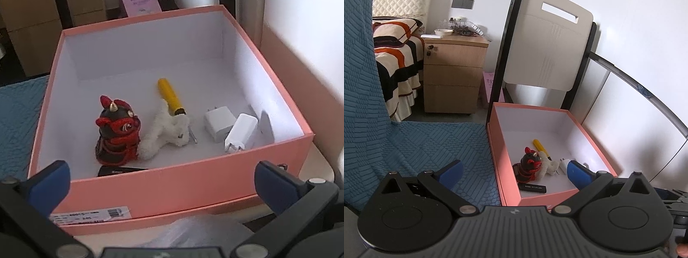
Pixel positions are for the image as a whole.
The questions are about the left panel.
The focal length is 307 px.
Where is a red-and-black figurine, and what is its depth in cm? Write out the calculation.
Position in the image: (117, 131)
Opposite edges: (99, 131), (139, 131)
Apparent span = 139 - 99 = 40 px
Real span ~ 5.5 cm
Distance = focal length * real span / apparent span = 307 * 5.5 / 40 = 42.2 cm
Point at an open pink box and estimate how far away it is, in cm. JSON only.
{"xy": [191, 183], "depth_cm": 29.6}
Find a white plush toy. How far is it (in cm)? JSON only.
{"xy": [166, 133], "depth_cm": 42.8}
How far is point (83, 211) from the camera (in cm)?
30.8
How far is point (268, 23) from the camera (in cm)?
49.4
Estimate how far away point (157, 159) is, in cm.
42.8
